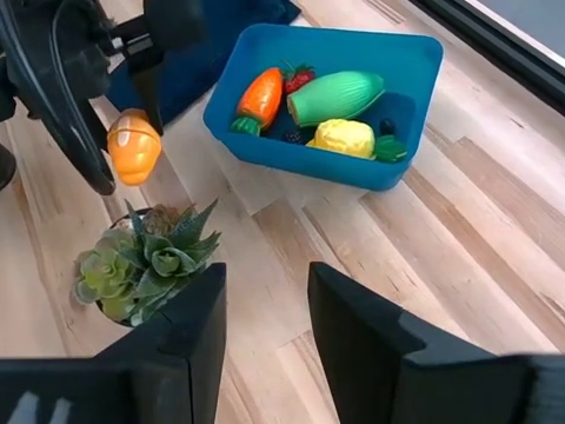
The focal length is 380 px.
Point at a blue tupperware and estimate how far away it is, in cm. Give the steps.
Pixel: (401, 57)
Opposite edges: (303, 173), (335, 29)
Apparent span = √((335 − 303)² + (173 − 29)²) = 148 px
Physical span ≈ 13.6 cm
Distance = focal length × physical span ÷ apparent span = 380 × 13.6 ÷ 148 = 34.9 cm
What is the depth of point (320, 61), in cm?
38.0
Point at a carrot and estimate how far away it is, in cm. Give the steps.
Pixel: (260, 99)
Opposite edges: (244, 95), (278, 107)
Apparent span = √((278 − 244)² + (107 − 95)²) = 36 px
Physical span ≈ 3.7 cm
Distance = focal length × physical span ÷ apparent span = 380 × 3.7 ÷ 36 = 39.1 cm
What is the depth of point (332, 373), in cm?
8.7
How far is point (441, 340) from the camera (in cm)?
6.2
